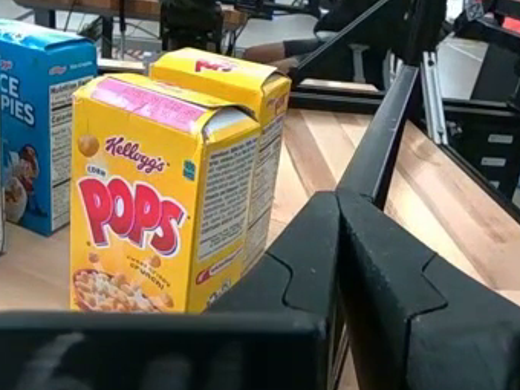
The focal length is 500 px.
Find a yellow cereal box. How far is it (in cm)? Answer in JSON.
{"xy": [164, 141], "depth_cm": 19.9}
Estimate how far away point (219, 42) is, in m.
0.720
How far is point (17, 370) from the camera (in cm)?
3.6
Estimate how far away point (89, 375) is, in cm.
3.6
